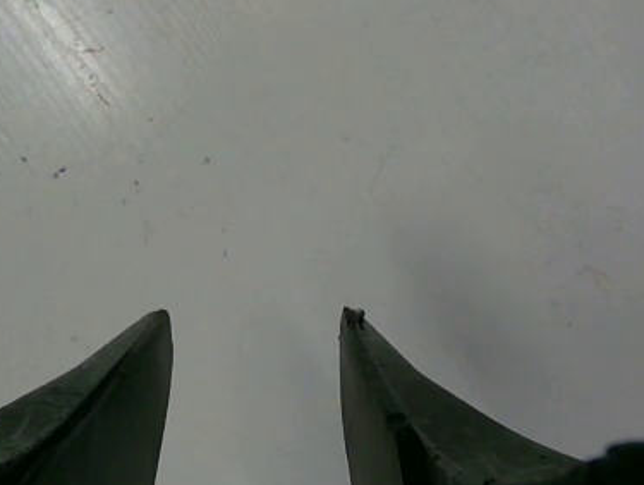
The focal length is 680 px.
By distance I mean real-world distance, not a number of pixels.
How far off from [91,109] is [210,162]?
53 mm

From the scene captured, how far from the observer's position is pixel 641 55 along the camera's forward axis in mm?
260

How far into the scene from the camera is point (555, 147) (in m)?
0.27

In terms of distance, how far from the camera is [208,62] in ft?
0.87

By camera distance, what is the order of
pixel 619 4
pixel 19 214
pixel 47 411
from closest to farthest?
pixel 47 411
pixel 619 4
pixel 19 214

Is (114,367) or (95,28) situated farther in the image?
(95,28)

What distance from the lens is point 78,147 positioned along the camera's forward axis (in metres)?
0.27

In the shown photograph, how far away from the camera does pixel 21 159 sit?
275 millimetres

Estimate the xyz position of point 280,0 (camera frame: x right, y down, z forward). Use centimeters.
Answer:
(-1.6, -9.2, 25.8)

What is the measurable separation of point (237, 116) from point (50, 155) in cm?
8.1

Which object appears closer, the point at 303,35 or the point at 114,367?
the point at 114,367

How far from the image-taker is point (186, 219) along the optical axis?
279 mm

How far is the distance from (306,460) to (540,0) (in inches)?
8.39

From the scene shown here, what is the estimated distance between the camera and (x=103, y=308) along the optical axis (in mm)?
290

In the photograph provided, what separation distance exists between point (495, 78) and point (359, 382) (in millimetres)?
183

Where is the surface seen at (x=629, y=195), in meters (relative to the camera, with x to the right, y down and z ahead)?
(0.120, -0.019, 0.272)

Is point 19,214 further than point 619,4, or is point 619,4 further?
point 19,214

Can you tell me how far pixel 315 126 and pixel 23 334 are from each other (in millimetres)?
160

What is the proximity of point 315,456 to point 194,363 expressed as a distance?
69 mm

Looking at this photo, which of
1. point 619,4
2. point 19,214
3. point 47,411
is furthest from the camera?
point 19,214

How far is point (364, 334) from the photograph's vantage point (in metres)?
0.13

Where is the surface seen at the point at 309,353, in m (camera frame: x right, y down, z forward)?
(-0.006, 0.048, 0.292)

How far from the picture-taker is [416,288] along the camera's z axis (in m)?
0.28
